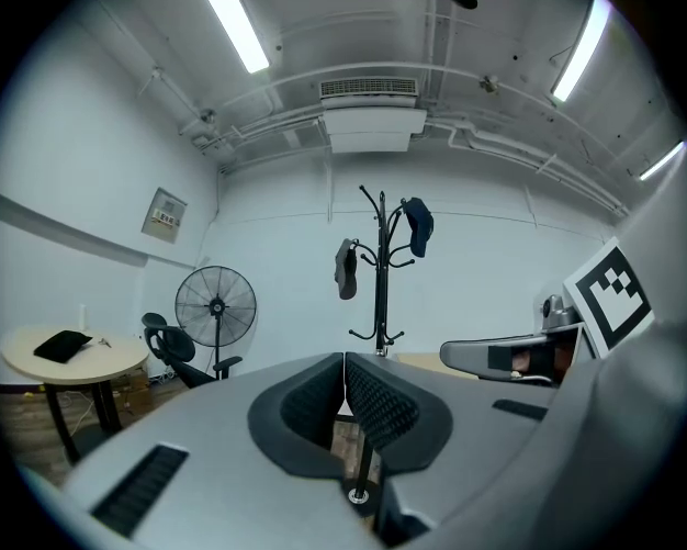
please estimate depth for the spot at (x=326, y=341)
(in feet)
Answer: 5.3 feet.
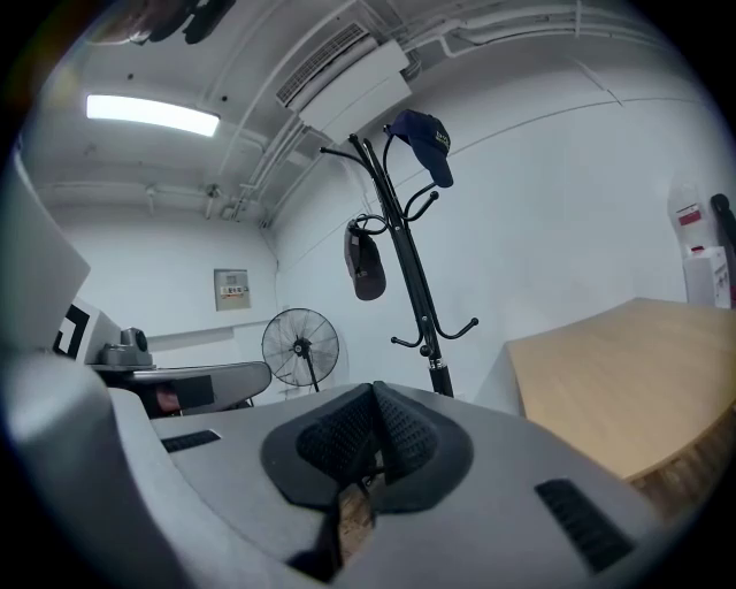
please estimate depth for the spot at (x=376, y=203)
(in feet)
Answer: 5.2 feet.
